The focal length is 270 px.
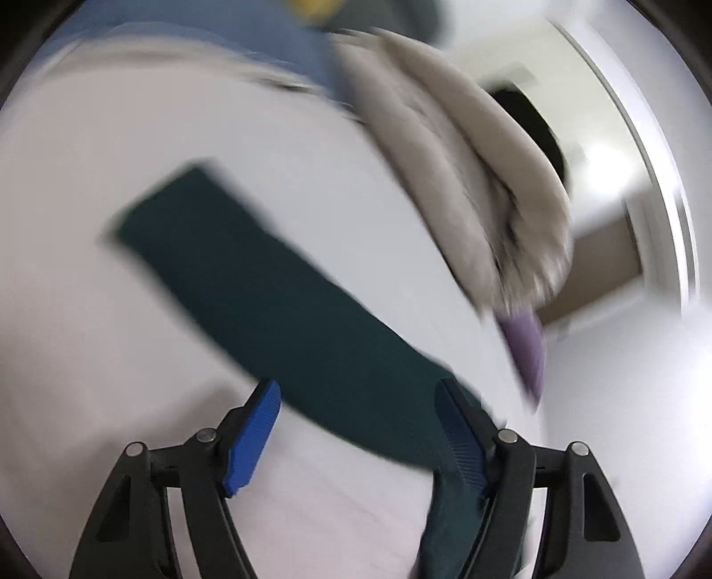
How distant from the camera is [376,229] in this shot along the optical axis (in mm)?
357

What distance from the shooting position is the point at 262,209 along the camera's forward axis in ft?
0.657

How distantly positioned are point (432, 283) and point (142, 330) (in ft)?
1.389

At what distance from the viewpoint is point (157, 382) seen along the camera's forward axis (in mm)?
100

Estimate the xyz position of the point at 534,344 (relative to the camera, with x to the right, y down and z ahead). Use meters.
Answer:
(0.644, 0.137, 0.826)

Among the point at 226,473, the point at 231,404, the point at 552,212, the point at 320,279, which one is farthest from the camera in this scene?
the point at 552,212

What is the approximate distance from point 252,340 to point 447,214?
533 mm

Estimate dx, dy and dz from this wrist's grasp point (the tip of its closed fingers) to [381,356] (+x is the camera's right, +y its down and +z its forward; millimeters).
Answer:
(24, 11, 114)

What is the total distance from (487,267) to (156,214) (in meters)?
0.619

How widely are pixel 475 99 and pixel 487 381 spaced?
667 mm

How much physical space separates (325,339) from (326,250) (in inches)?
3.59

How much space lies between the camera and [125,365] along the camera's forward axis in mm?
90

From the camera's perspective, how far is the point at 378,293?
29.3 cm

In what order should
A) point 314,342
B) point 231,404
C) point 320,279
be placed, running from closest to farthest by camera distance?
point 231,404
point 314,342
point 320,279

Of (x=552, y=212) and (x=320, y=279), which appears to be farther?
(x=552, y=212)

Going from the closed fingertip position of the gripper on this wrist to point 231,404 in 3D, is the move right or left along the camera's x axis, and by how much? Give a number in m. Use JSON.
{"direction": "left", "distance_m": 0.066}

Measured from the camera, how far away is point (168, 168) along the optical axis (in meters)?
0.139

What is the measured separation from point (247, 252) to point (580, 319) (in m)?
3.506

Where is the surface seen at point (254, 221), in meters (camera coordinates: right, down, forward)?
(-0.076, -0.064, 0.188)

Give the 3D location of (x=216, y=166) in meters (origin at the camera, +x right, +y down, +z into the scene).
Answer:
(-0.110, -0.111, 0.175)

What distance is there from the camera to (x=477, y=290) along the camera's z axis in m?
0.591

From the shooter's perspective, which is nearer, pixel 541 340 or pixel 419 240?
pixel 419 240

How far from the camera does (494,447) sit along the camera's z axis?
6.8 centimetres

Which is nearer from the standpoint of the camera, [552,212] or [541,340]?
[552,212]

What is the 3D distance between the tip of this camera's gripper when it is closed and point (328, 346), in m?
0.071

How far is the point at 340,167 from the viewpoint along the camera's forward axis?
13.84 inches

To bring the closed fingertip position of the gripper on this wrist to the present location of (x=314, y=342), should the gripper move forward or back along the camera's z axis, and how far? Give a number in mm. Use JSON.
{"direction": "forward", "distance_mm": 58}
